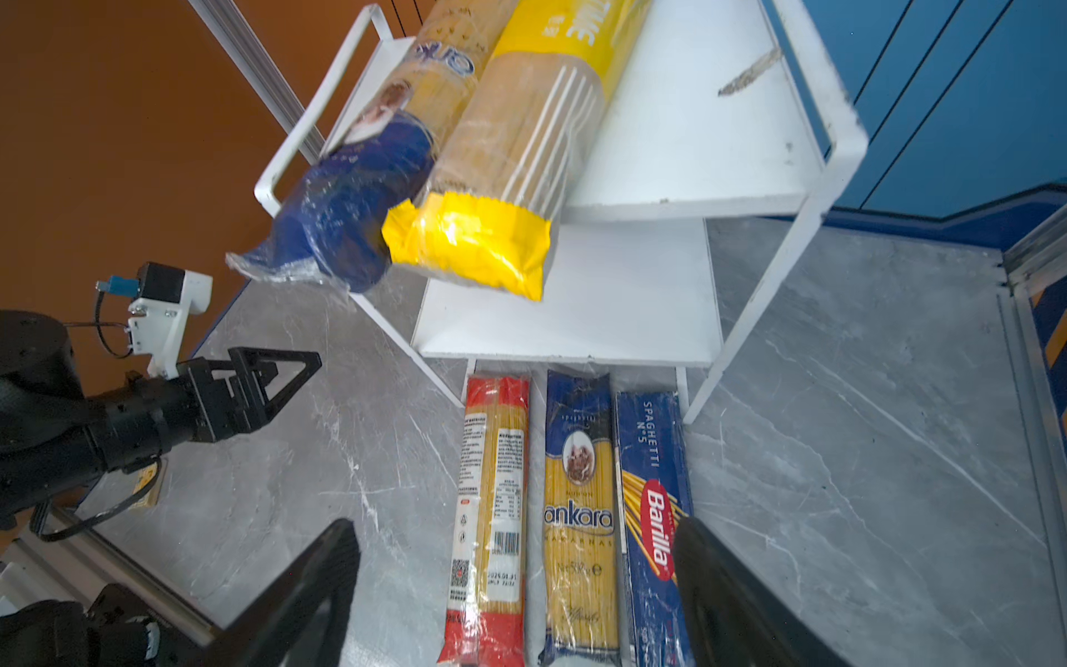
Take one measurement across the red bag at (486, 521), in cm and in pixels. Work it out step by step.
Real size ~ 7.9 cm
Opposite edges: (455, 521), (524, 522)
Size in the image = sqrt((524 - 455)**2 + (522 - 521)**2) = 69 px
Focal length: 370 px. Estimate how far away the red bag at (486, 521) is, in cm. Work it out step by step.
Distance from the camera = focal length * real size / size in the image = 370 * 7.9 / 69 = 42.4 cm
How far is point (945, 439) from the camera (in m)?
0.398
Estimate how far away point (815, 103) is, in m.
0.162
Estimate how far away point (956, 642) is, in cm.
32.9
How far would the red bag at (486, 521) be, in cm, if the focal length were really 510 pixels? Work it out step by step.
Distance from the camera = focal length * real size / size in the image = 510 * 7.9 / 69 = 58.4 cm
